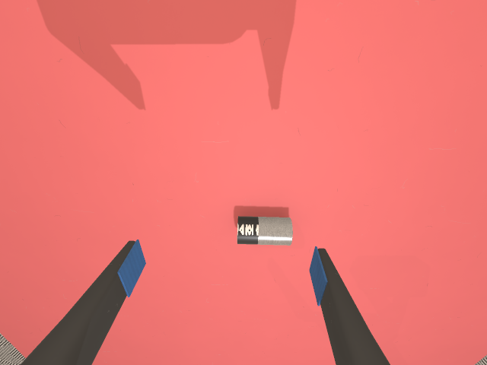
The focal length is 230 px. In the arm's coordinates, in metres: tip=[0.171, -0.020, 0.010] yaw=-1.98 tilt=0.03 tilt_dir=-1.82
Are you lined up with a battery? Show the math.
Battery: at (265, 230)
Spot straight below the gripper: (235, 162)
Gap right in the image ~ 0.028 m
Gap up in the image ~ -0.057 m
Image right, in the arm's axes = (cos(yaw), sin(yaw)) = (cos(-1.98), sin(-1.98)) = (-0.398, -0.917)
Image up, in the arm's axes = (-sin(yaw), cos(yaw)) = (0.917, -0.398)
Move = gap right * image right + gap up * image up = 0.028 * (-0.398, -0.917) + (-0.057) * (0.917, -0.398) = (-0.063, -0.003) m
Target = tip + move = (0.171, -0.020) + (-0.063, -0.003) = (0.108, -0.023) m
Length of the move = sqrt((-0.063)**2 + (-0.003)**2) = 0.063 m
Lined up (within 0.02 m)? 0.063 >= 0.02, so no
